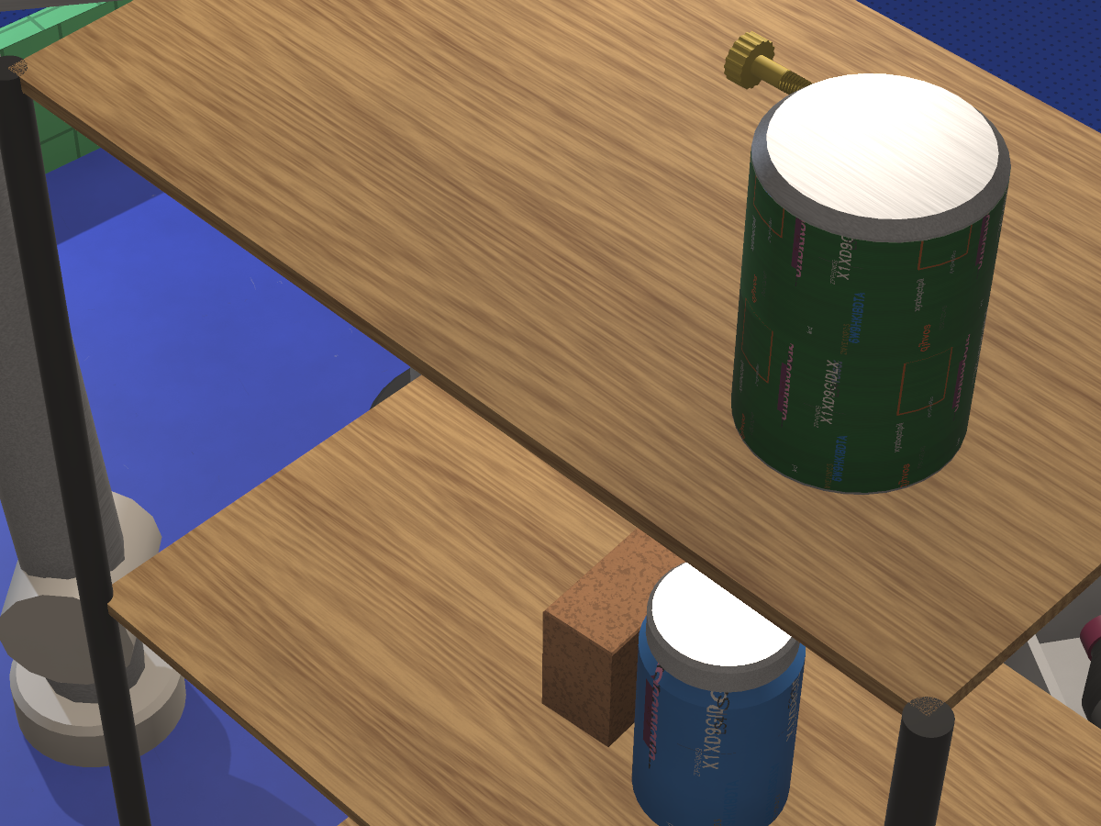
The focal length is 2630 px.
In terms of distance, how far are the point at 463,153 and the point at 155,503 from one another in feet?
2.377

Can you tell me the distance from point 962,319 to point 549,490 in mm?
461

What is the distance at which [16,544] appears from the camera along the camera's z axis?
4.496 feet

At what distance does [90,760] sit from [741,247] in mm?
689

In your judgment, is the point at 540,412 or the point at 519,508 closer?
the point at 540,412

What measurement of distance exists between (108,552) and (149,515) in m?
0.057

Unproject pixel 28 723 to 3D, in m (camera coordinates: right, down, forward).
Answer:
(-0.286, 0.170, 1.443)

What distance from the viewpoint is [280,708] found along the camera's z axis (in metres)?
1.108

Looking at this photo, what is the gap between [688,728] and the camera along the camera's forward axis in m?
1.006

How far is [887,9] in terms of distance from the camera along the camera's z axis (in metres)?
3.428

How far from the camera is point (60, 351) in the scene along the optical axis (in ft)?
3.414

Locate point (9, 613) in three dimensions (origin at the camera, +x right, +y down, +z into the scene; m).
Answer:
(-0.283, 0.105, 1.374)

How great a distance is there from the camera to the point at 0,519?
1.586m

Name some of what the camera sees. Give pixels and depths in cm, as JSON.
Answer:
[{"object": "can", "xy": [865, 281], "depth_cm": 73.7}, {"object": "jar", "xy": [713, 707], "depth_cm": 99.4}]

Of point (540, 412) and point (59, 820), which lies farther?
point (59, 820)

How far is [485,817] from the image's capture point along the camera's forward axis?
1.069 meters

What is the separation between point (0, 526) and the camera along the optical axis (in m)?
1.581

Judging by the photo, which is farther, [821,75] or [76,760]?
[76,760]
